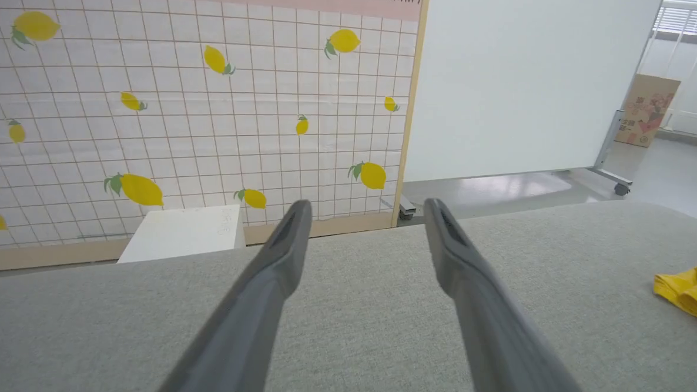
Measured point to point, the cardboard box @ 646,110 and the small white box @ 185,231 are 301.6 centimeters apart.
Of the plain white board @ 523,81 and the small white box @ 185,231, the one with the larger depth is the plain white board.
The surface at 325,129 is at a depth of 74.9 centimeters.
